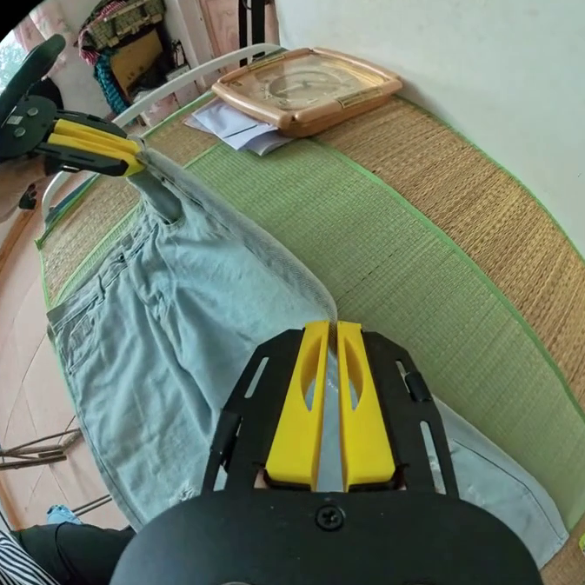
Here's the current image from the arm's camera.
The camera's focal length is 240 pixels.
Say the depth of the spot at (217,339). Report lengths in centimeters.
approximately 37.3 cm
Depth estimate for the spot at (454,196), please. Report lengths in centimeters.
approximately 42.5 cm
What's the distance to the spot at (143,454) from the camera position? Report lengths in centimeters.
approximately 33.8 cm
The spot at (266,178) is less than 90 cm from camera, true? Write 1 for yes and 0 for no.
1
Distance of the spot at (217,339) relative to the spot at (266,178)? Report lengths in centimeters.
approximately 34.4 cm
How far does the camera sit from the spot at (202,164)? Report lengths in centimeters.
approximately 55.3 cm
